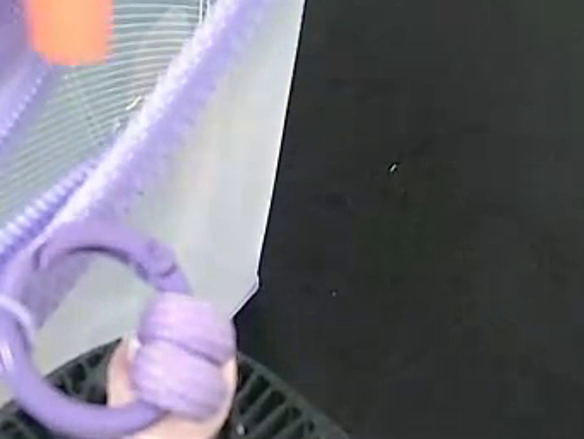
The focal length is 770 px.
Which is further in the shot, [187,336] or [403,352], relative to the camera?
[403,352]

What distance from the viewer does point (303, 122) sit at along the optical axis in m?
0.35

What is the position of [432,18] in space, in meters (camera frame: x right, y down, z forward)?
(0.066, -0.096, 0.377)

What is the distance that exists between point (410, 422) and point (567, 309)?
0.09 metres

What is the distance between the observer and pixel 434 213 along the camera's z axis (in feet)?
1.15

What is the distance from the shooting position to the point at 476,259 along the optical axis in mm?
351

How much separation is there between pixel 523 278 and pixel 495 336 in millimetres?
31

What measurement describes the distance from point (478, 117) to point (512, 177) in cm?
3.2

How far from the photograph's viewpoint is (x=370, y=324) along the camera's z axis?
1.084ft

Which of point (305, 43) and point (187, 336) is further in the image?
point (305, 43)

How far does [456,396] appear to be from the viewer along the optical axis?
1.090 feet

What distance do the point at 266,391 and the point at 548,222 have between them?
27.7 centimetres

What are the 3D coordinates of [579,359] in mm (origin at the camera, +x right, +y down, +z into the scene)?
(127, 62, 352)

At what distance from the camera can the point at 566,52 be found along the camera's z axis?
0.39m

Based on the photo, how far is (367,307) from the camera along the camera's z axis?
1.089 feet

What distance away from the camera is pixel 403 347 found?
0.33 meters

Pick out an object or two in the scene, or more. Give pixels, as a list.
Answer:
- pouch (197, 124)
